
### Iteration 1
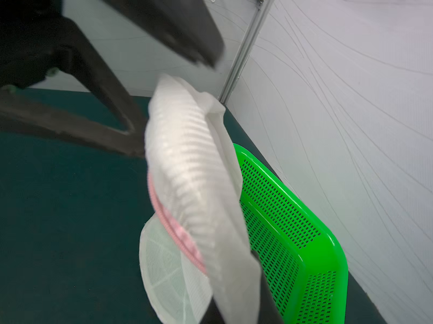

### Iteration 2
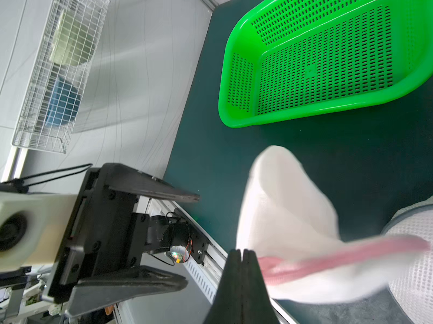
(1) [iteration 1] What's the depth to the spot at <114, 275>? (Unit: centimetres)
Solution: Roughly 30.8 cm.
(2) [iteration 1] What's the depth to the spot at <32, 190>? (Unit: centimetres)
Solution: It's about 34.5 cm away.
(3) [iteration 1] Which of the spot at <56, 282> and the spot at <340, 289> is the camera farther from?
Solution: the spot at <340, 289>
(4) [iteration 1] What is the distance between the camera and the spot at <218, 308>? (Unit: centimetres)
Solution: Roughly 6.1 cm from the viewpoint.
